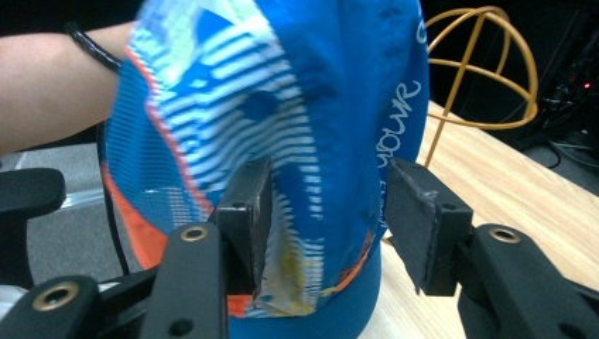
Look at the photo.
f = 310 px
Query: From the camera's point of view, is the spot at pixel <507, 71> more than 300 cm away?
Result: No.
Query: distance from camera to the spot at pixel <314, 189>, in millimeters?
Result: Measured from the camera, the spot at pixel <314, 189> is 121 mm away.
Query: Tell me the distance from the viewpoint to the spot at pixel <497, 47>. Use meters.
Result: In camera coordinates, the spot at pixel <497, 47> has a depth of 1.343 m.
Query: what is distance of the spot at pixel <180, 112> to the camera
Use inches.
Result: Seen from the camera, the spot at pixel <180, 112> lies at a depth of 4.0 in.
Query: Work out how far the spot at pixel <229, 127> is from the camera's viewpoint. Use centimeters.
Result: Seen from the camera, the spot at pixel <229, 127> lies at a depth of 10.5 cm.
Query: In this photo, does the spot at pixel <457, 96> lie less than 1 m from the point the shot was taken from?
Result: No.
